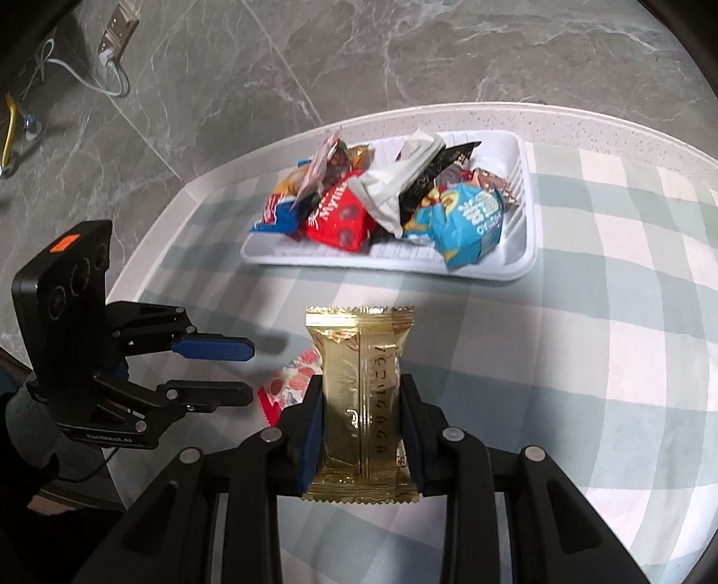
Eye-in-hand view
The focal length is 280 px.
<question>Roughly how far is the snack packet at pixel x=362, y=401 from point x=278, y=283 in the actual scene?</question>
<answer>19.4 cm or so.</answer>
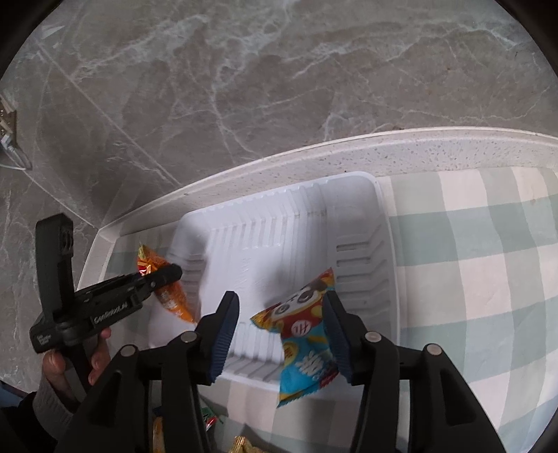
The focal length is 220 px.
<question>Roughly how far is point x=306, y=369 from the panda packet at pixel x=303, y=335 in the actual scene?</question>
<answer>2.1 cm or so.</answer>
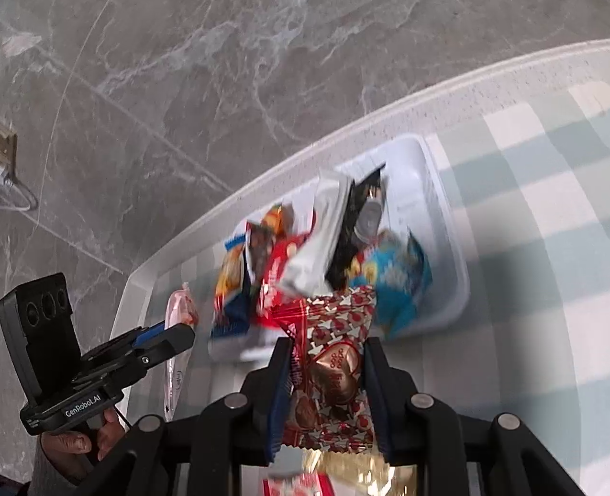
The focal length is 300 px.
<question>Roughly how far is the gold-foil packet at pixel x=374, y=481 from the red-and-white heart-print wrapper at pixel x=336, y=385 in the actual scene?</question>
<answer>10.9 cm or so.</answer>
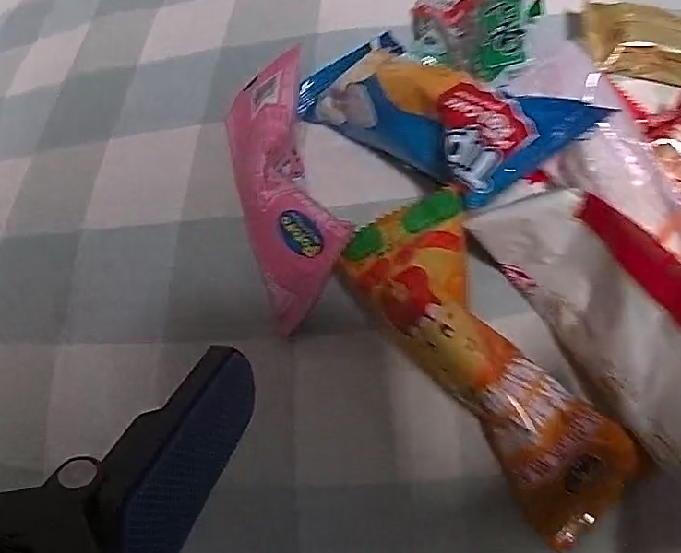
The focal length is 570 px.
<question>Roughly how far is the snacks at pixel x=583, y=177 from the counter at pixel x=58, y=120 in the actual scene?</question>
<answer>33.5 cm or so.</answer>
